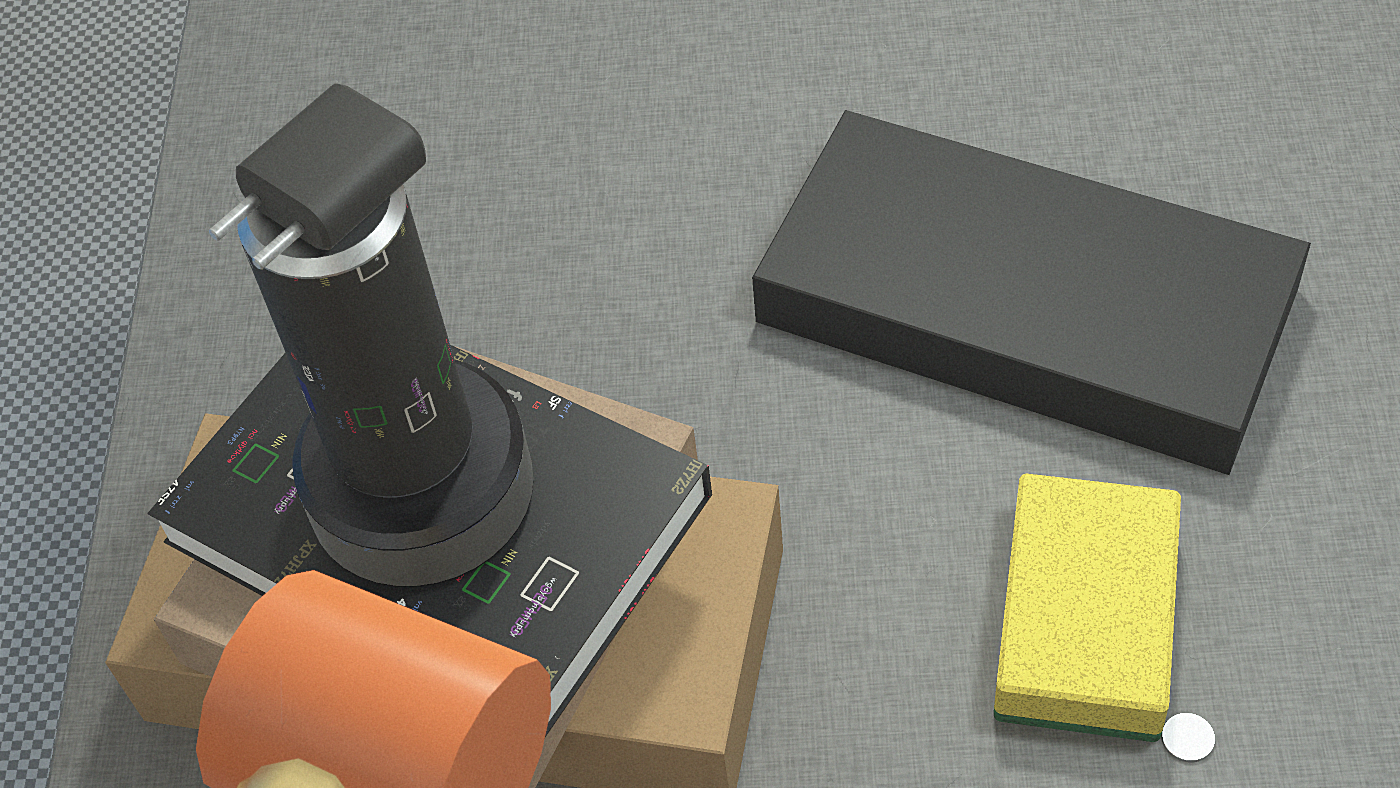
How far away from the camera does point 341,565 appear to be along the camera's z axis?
738 millimetres

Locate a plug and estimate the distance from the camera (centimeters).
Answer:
(325, 171), 60.3 centimeters

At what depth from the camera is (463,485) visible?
719mm

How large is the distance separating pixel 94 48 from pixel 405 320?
1.45 metres

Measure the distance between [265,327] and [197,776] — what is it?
9.08 inches

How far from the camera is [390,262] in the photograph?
0.62 metres

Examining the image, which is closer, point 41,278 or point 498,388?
point 498,388

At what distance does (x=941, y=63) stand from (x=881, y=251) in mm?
158

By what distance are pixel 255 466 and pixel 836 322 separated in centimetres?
27.6

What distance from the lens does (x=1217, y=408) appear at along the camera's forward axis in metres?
0.85

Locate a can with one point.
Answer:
[368,349]

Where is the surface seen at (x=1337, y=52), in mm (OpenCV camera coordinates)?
(320, -171, 1010)

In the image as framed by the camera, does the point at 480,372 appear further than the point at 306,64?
No

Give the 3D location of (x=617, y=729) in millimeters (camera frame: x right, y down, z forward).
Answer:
(-31, 127, 764)

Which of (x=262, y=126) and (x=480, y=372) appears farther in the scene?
(x=262, y=126)

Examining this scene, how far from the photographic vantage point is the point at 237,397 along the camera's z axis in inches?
36.80

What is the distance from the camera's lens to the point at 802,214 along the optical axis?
92.8cm

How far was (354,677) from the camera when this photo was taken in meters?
0.42

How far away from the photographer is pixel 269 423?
30.87 inches
